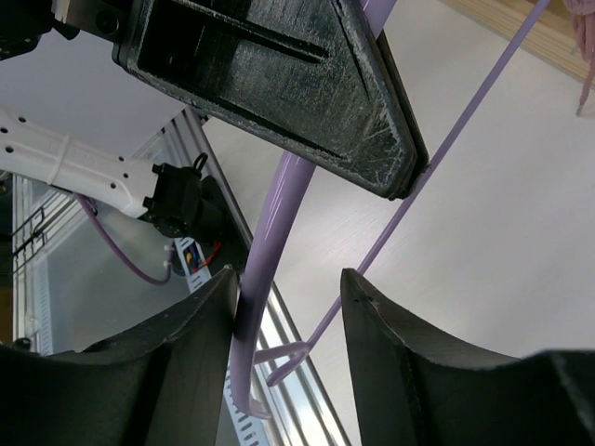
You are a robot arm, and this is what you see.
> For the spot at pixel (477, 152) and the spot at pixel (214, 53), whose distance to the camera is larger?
the spot at pixel (477, 152)
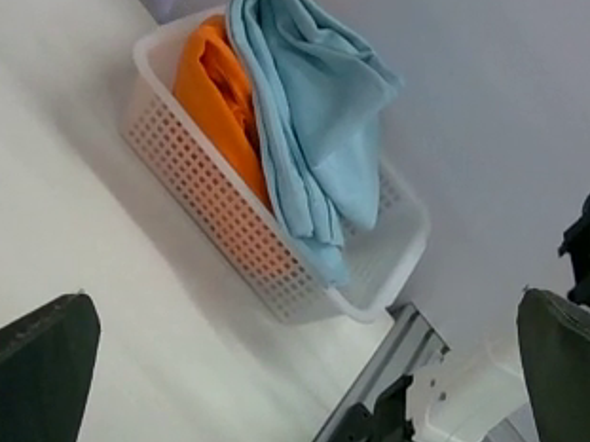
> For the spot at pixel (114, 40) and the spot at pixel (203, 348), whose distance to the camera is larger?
the spot at pixel (114, 40)
